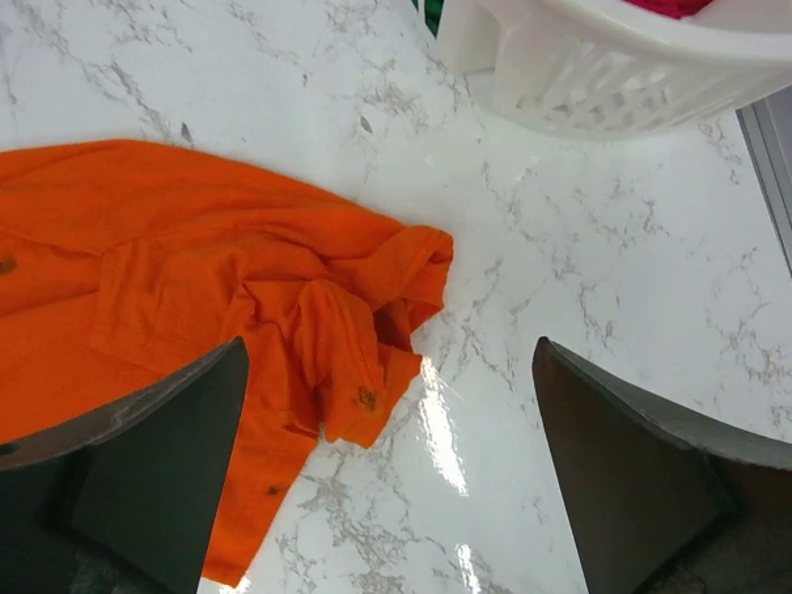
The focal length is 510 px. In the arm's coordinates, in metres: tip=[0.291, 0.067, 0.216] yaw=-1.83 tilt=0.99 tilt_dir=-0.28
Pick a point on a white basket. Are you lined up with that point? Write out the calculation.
White basket: at (587, 64)
Going straight down, the gripper lands at: (381, 351)
Offset right in the picture ≈ 0.108 m
Offset up in the picture ≈ 0.149 m
Picture right, in the arm's axes = (cos(yaw), sin(yaw)) = (cos(-1.83), sin(-1.83)) = (-0.256, -0.967)
Picture up, in the arm's axes = (-sin(yaw), cos(yaw)) = (0.967, -0.256)
Move = offset right · picture right + offset up · picture up = 0.108 · (-0.256, -0.967) + 0.149 · (0.967, -0.256) = (0.116, -0.143) m
Goal = tip + move = (0.291, 0.067) + (0.116, -0.143) = (0.407, -0.076) m
Distance to move = √(0.116² + (-0.143)²) = 0.184 m
Lined up (within 0.02 m)? 0.184 ≥ 0.02, so no
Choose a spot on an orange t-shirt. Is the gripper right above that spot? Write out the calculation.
Orange t-shirt: at (130, 255)
Going straight down, the gripper lands at: (381, 351)
Offset right in the picture ≈ -0.169 m
Offset up in the picture ≈ 0.064 m
Picture right, in the arm's axes = (cos(yaw), sin(yaw)) = (cos(-1.83), sin(-1.83)) = (-0.256, -0.967)
Picture up, in the arm's axes = (-sin(yaw), cos(yaw)) = (0.967, -0.256)
Move = offset right · picture right + offset up · picture up = -0.169 · (-0.256, -0.967) + 0.064 · (0.967, -0.256) = (0.105, 0.147) m
Goal = tip + move = (0.291, 0.067) + (0.105, 0.147) = (0.396, 0.214) m
Distance to move = √(0.105² + 0.147²) = 0.181 m
Lined up (within 0.02 m)? 0.181 ≥ 0.02, so no
